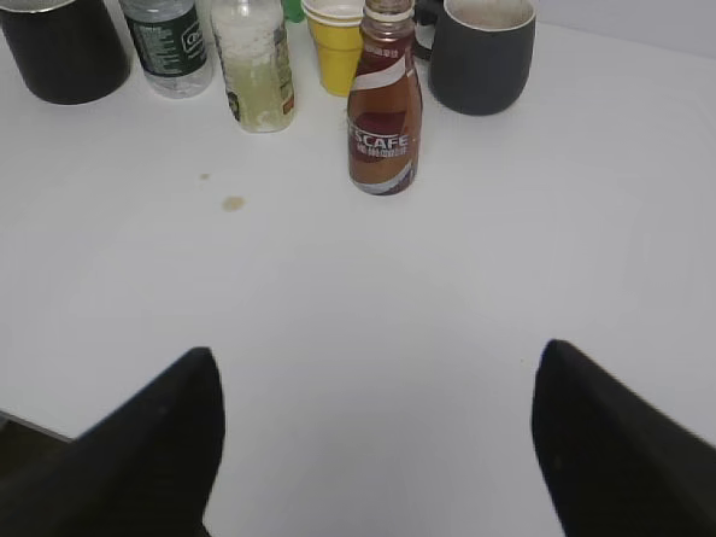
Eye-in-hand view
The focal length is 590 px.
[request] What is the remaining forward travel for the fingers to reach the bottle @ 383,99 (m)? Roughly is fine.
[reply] approximately 0.31 m
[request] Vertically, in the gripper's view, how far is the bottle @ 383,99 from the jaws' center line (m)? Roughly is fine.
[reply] up 0.01 m
